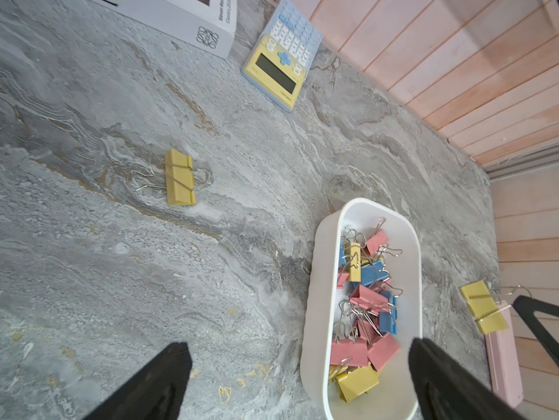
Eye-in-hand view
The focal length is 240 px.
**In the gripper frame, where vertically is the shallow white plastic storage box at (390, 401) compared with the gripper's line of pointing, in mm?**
247 mm down in the tool frame.

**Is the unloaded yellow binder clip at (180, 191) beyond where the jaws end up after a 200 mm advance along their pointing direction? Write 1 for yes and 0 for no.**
0

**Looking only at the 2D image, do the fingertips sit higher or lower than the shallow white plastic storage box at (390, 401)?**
In the 2D image, the fingertips appear higher than the shallow white plastic storage box at (390, 401).

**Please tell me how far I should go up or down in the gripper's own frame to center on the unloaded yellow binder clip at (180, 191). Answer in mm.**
3 mm up relative to the gripper axis.

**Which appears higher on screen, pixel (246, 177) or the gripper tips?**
Pixel (246, 177) is higher in the frame.

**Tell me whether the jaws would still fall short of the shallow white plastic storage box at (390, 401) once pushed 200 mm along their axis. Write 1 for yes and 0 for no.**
0

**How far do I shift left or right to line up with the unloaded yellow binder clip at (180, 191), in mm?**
Something like 116 mm to the left.

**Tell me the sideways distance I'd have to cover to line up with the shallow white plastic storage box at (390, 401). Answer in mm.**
Roughly 117 mm to the right for the shallow white plastic storage box at (390, 401).

